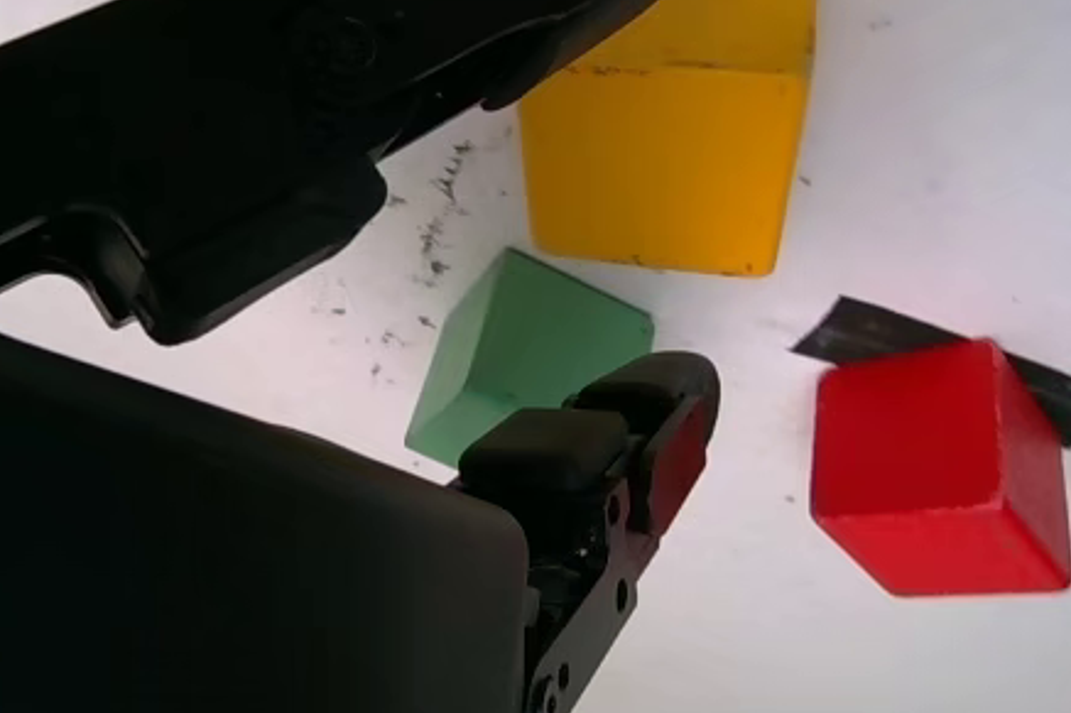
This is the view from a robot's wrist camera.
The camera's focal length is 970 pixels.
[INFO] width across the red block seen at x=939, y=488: 2.6 in
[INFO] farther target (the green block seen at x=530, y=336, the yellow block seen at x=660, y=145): the green block
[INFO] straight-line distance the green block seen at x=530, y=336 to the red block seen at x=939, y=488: 4.1 in
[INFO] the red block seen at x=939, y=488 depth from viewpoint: 9.0 in
